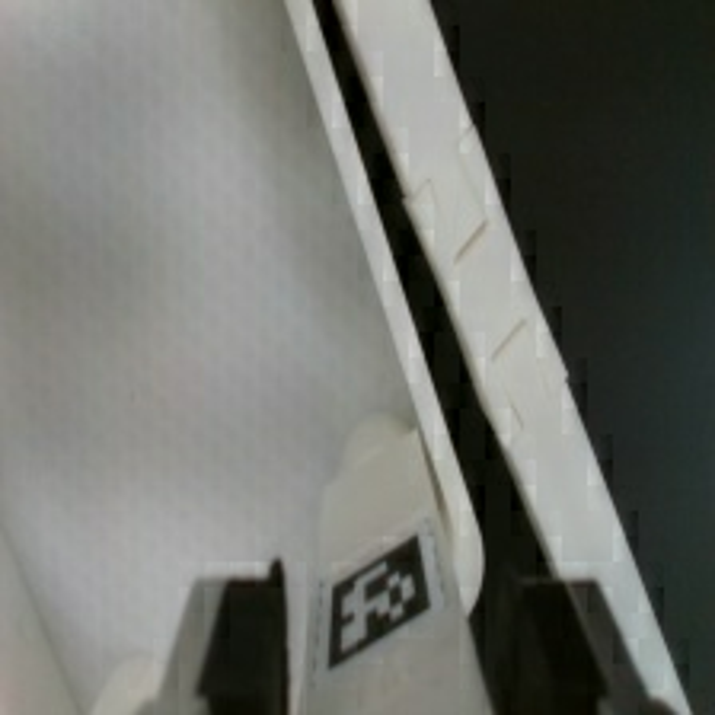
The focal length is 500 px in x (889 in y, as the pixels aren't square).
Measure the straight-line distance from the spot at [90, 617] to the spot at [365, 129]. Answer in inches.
5.5 in

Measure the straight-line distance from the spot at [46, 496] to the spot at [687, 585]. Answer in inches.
9.2 in

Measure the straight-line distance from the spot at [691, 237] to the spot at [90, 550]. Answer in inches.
8.7 in

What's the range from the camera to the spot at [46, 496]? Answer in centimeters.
17.8 cm

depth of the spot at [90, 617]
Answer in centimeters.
18.3 cm

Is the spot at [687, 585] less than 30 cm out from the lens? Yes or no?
Yes

